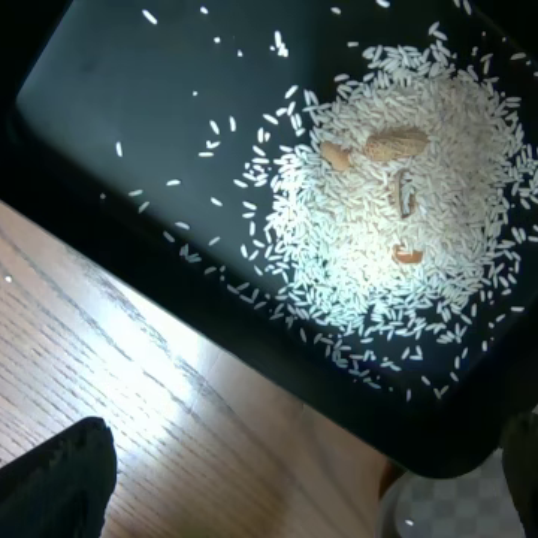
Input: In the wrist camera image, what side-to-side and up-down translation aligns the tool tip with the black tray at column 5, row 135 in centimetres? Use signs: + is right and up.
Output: [-13.2, 3.2]
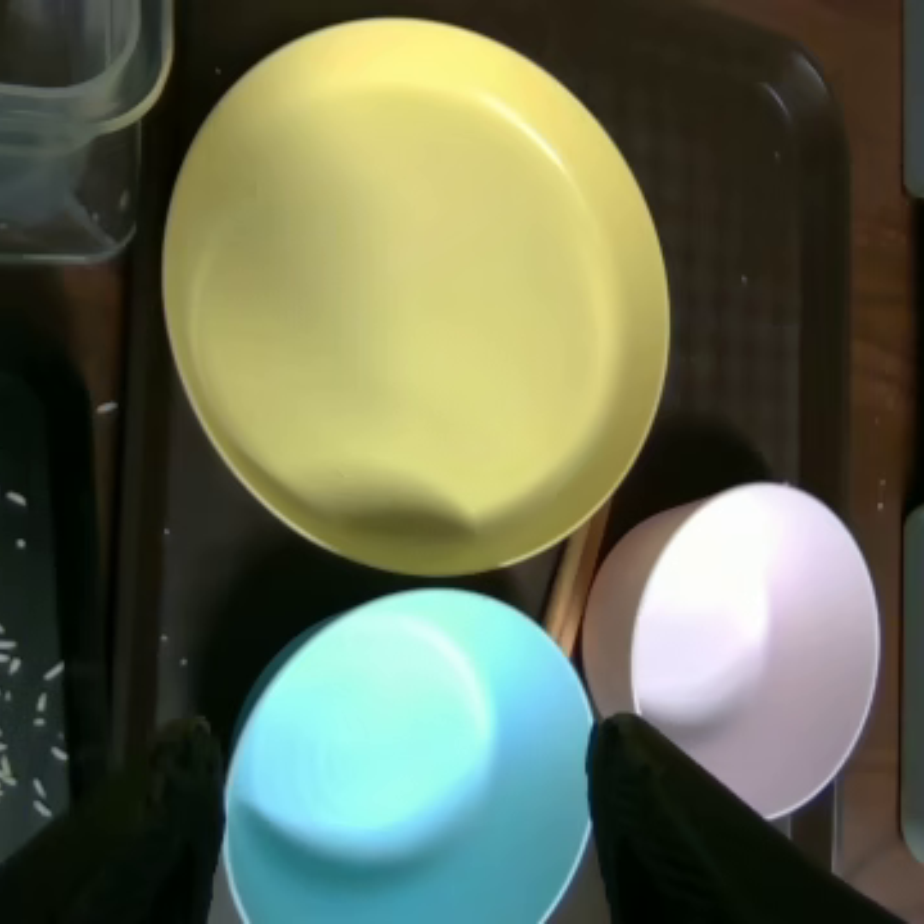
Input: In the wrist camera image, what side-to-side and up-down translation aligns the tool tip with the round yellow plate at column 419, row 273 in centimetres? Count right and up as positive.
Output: [0.7, 0.3]
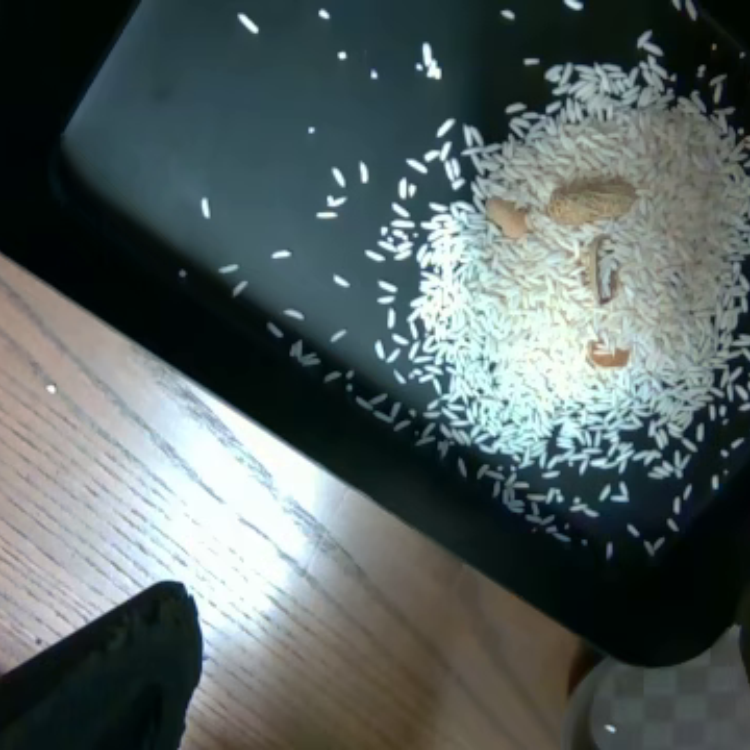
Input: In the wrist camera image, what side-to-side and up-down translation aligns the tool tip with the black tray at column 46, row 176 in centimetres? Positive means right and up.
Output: [-13.2, 3.6]
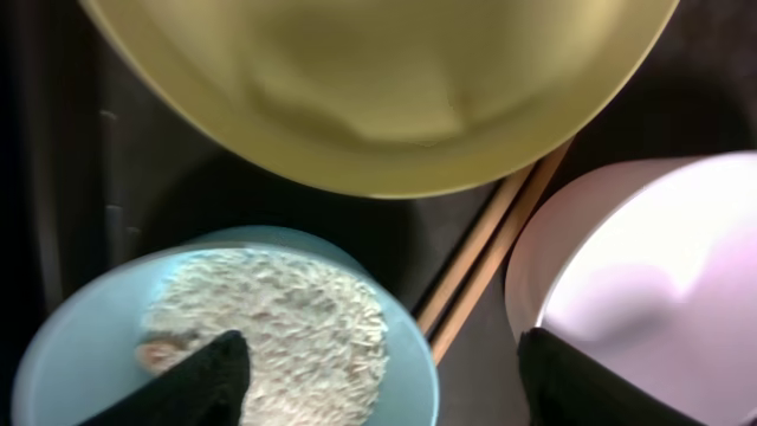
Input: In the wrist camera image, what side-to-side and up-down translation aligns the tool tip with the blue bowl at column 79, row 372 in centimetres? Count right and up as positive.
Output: [-8.9, -2.0]
